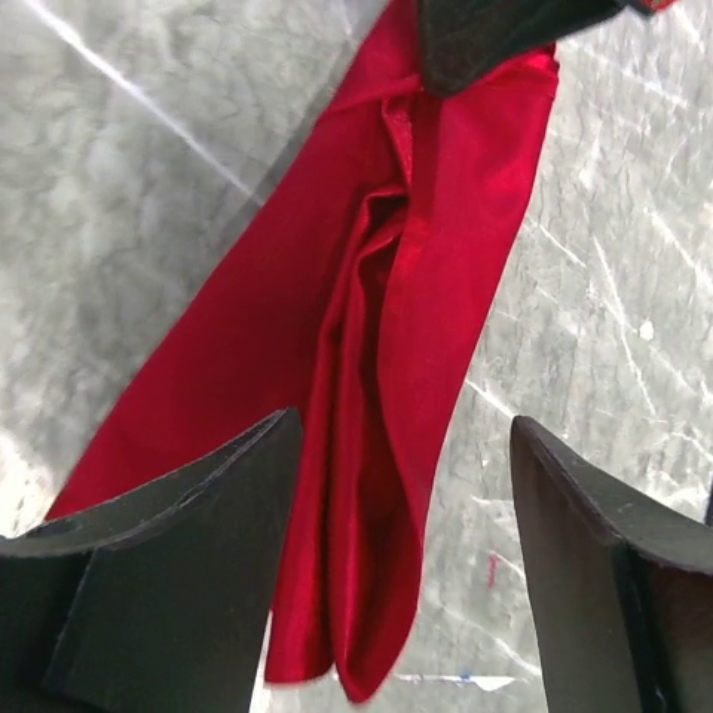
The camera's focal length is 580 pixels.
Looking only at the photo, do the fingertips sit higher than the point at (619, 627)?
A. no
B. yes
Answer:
B
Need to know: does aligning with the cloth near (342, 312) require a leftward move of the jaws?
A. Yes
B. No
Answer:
A
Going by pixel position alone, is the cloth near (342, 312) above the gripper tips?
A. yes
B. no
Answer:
A
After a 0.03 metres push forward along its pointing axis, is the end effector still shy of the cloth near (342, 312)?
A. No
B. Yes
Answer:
B
